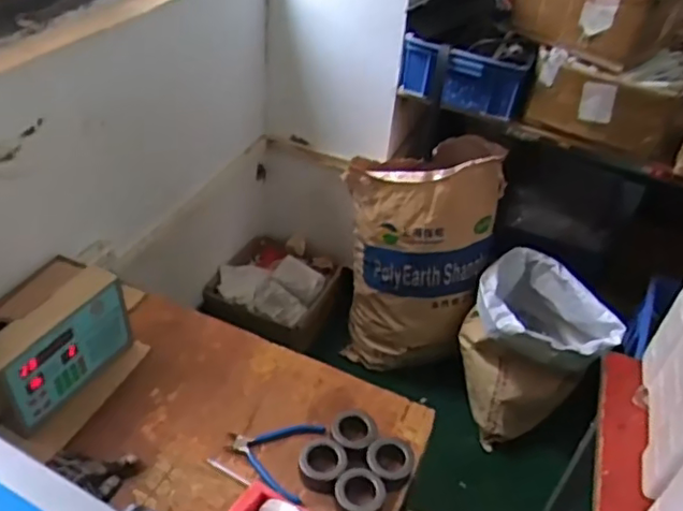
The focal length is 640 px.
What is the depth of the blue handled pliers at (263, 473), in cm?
94.7
